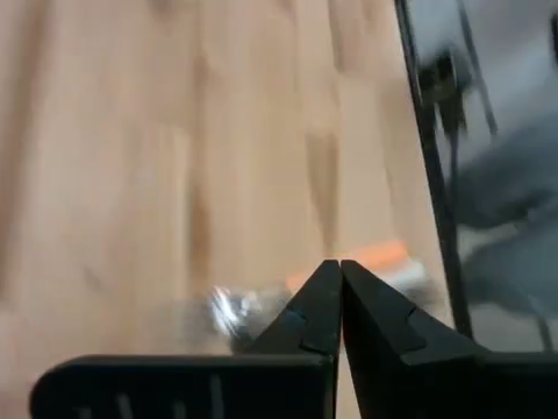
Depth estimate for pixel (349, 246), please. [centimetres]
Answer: 29.4 centimetres
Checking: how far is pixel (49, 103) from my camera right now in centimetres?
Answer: 23.5 centimetres
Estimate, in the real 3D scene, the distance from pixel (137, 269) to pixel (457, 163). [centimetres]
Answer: 31.9 centimetres
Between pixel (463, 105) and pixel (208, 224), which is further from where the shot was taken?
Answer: pixel (463, 105)
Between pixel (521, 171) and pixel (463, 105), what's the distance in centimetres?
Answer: 26.9 centimetres
